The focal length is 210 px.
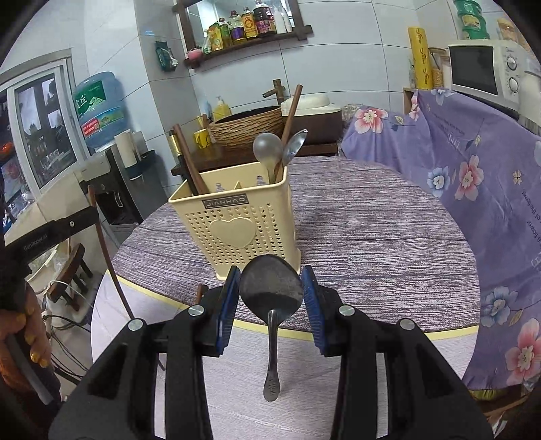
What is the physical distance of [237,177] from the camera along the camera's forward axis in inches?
10.74

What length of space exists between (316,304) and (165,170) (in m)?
1.164

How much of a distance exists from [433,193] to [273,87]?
3.275 ft

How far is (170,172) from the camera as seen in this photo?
3.121 feet

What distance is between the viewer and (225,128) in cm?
81.8

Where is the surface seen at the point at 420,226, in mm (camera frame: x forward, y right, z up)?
(298, 264, -14)

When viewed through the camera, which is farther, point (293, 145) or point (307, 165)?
point (307, 165)

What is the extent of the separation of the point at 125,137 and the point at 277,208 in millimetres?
895

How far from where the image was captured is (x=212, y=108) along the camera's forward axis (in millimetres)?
1159

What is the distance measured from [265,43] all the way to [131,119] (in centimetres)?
85.8

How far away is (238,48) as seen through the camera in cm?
87.7

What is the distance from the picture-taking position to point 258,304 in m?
0.105

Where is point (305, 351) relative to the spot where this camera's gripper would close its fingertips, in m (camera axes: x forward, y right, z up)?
(0.071, 0.039, -0.116)

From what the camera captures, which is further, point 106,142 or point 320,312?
point 106,142

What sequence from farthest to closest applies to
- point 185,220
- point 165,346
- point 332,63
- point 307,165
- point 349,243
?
point 332,63 → point 307,165 → point 349,243 → point 185,220 → point 165,346

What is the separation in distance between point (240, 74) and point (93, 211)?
120.2cm

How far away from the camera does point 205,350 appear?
62 millimetres

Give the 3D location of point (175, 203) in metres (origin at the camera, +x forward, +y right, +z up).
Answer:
(0.229, -0.114, 0.017)

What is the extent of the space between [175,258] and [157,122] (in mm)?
840

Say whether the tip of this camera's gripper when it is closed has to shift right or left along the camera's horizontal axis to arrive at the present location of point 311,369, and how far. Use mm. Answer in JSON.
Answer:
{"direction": "right", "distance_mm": 43}

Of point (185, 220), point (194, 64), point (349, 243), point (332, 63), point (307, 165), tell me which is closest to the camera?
point (185, 220)

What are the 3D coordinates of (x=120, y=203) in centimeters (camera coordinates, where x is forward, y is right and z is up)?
(88.0, -78.6, 7.8)

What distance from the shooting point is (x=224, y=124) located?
80.8 centimetres

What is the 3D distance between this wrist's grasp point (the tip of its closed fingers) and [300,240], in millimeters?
228

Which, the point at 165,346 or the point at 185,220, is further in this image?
the point at 185,220

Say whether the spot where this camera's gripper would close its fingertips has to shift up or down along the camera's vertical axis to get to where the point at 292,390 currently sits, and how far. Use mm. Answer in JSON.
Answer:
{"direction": "down", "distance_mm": 145}

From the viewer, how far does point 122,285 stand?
341mm
